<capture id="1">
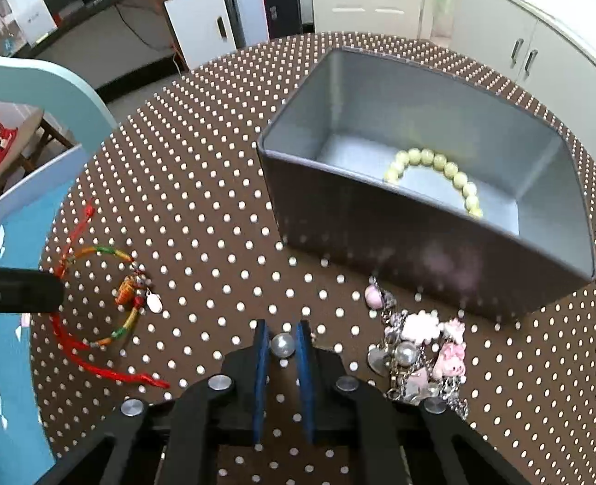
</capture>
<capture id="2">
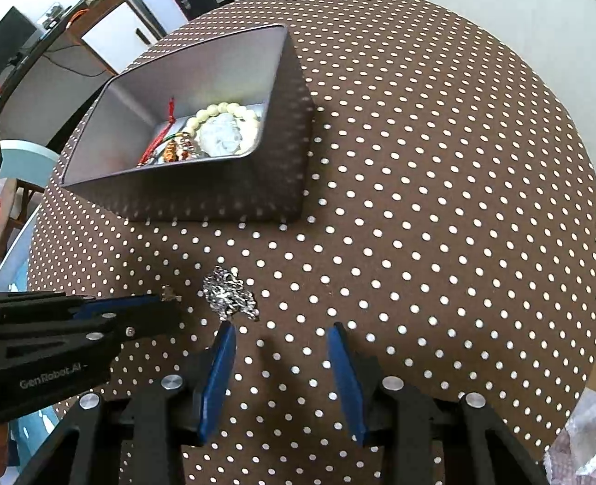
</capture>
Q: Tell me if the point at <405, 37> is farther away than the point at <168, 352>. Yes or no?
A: yes
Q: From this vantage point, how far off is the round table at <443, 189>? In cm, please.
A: approx. 16.1 centimeters
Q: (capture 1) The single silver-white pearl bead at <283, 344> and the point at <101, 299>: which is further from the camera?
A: the point at <101, 299>
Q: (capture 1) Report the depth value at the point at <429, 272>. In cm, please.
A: approx. 14.0 centimeters
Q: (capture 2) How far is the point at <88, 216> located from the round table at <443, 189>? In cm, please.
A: approx. 32.3 centimeters
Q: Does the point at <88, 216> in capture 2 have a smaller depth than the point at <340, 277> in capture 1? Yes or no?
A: no
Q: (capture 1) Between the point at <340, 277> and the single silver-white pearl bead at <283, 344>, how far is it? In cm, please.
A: approx. 5.3 centimeters
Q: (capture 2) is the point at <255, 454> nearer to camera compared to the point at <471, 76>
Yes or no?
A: yes
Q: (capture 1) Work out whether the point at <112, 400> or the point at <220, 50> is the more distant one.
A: the point at <220, 50>
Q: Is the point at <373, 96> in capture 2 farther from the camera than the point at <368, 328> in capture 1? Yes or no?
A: yes
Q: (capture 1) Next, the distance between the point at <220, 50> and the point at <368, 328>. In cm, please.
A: approx. 151.0 centimeters
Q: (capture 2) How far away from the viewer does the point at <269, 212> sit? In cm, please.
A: approx. 17.1 centimeters
